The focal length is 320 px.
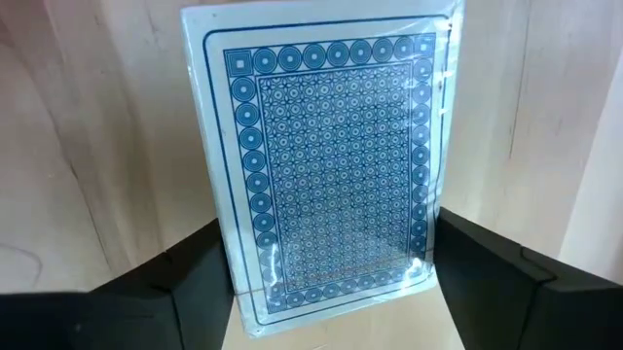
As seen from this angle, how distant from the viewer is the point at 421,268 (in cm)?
10.0

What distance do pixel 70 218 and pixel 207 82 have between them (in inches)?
2.84

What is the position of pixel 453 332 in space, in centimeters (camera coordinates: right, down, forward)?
(7.0, 7.8, 15.2)

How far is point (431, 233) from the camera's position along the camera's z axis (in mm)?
96

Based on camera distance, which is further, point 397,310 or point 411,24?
point 397,310

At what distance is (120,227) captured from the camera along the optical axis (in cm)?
10.5

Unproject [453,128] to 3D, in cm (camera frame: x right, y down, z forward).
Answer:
(5.1, -1.5, 11.2)

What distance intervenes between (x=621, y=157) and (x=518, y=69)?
0.068 m

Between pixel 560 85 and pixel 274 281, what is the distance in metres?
0.121

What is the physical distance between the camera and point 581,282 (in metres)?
0.061

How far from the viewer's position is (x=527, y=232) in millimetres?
136

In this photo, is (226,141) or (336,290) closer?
(226,141)

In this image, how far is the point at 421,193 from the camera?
0.090 meters

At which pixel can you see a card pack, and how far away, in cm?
[331, 159], 8.1 cm

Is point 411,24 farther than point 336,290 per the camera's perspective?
No

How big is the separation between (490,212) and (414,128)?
7.1cm

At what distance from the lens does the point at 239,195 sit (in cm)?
7.9

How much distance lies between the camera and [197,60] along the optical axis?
6.7 centimetres
